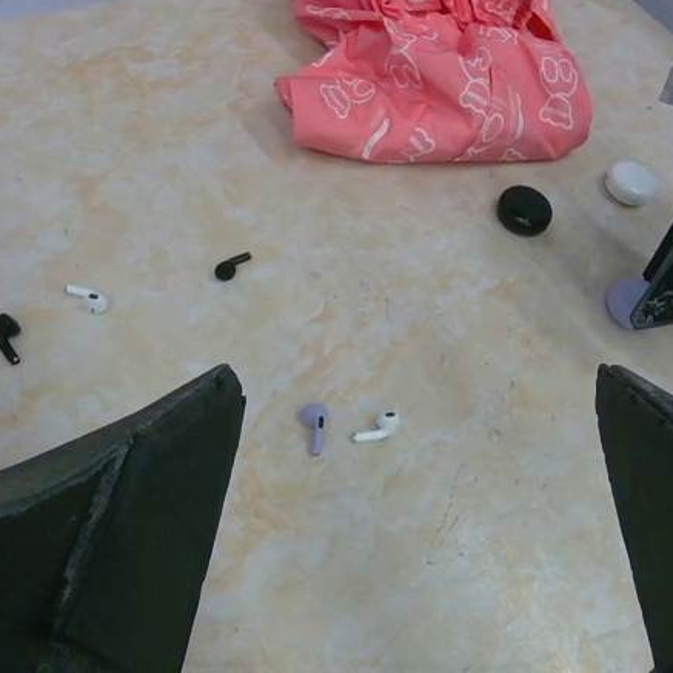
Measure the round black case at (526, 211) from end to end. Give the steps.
Actual span ~ 4.8 cm
Endpoints: (500, 199), (549, 223)
Span in the image = sqrt((549 - 500)**2 + (223 - 199)**2) = 55 px
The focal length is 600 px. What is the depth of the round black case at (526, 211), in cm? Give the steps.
Distance = focal length * actual span / span in the image = 600 * 4.8 / 55 = 52.4 cm
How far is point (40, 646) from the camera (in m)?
0.07
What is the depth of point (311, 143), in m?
0.49
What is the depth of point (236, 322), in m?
0.41
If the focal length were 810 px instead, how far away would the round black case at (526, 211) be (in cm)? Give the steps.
Distance = focal length * actual span / span in the image = 810 * 4.8 / 55 = 70.7 cm
